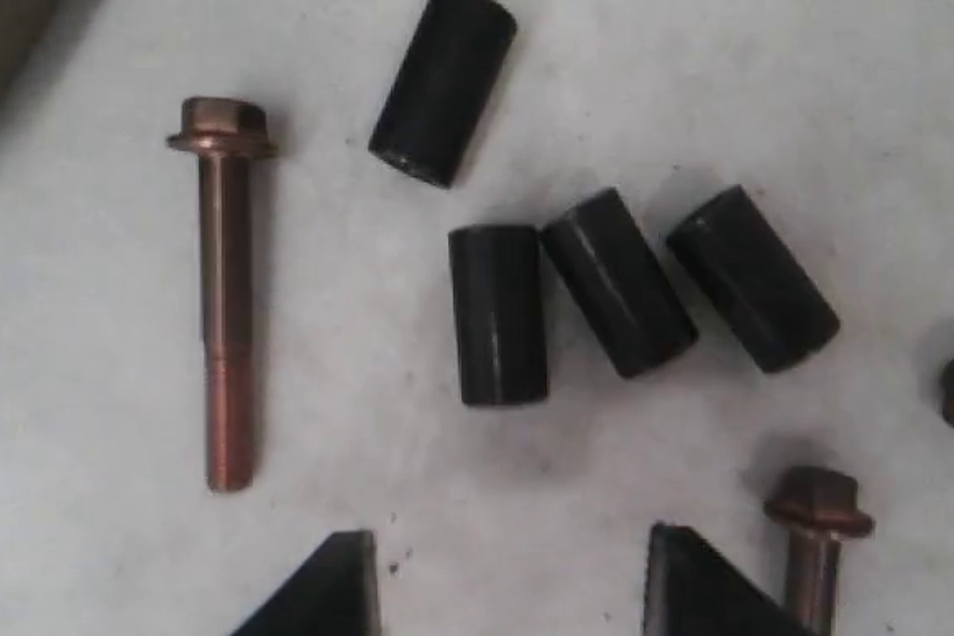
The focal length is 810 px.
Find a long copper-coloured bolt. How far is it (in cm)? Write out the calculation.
Position in the image: (224, 130)
Opposite edges: (216, 98), (254, 425)
Apparent span = √((254 - 216)² + (425 - 98)²) = 329 px
True span ≈ 6.6 cm
Depth = focal length · true span / apparent span = 810 · 6.6 / 329 = 16.2 cm
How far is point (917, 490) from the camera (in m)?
0.182
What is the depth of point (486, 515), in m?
0.177
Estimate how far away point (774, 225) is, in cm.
17.7
